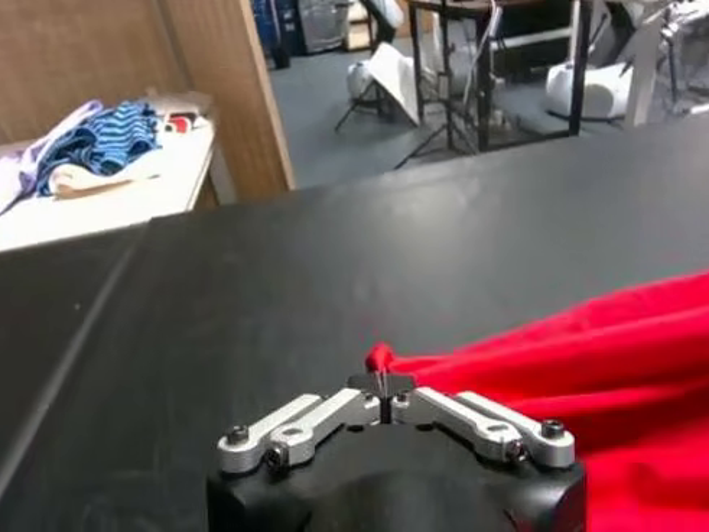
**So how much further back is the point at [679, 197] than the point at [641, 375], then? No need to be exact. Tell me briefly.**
In this image, the point at [679, 197] is behind the point at [641, 375] by roughly 19 centimetres.

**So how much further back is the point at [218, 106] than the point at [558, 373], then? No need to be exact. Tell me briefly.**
In this image, the point at [218, 106] is behind the point at [558, 373] by roughly 81 centimetres.

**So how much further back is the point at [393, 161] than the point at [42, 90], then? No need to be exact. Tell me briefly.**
In this image, the point at [393, 161] is behind the point at [42, 90] by roughly 155 centimetres.

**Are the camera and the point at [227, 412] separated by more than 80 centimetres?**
no

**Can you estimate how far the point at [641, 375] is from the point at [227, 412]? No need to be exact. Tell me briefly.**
The point at [641, 375] lies at a distance from the point at [227, 412] of about 25 centimetres.

